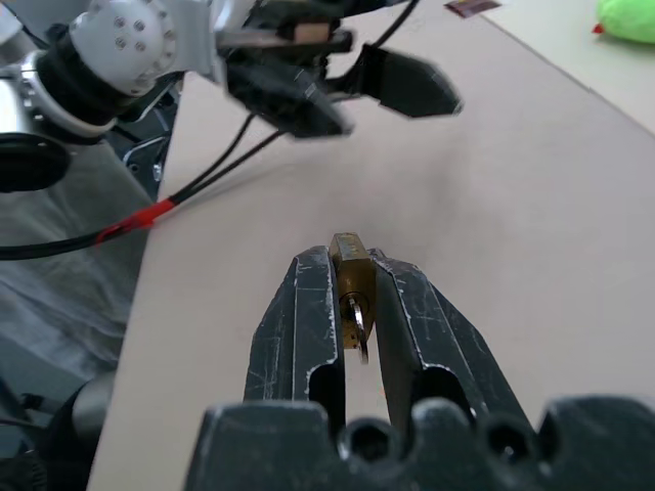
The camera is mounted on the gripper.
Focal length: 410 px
The additional distance from the camera to pixel (153, 212), beyond pixel (516, 463), is 12.1 in.
The camera is separated from the brass padlock at (350, 268) by 3.5 in.
With pixel (263, 365) set to zero depth, pixel (169, 192) sits at 12.4 in.
The camera sees pixel (396, 474) at a depth of 1.8 in.
The 3D distance between the brass padlock at (350, 268) and pixel (169, 192) comes to 12.9 in.
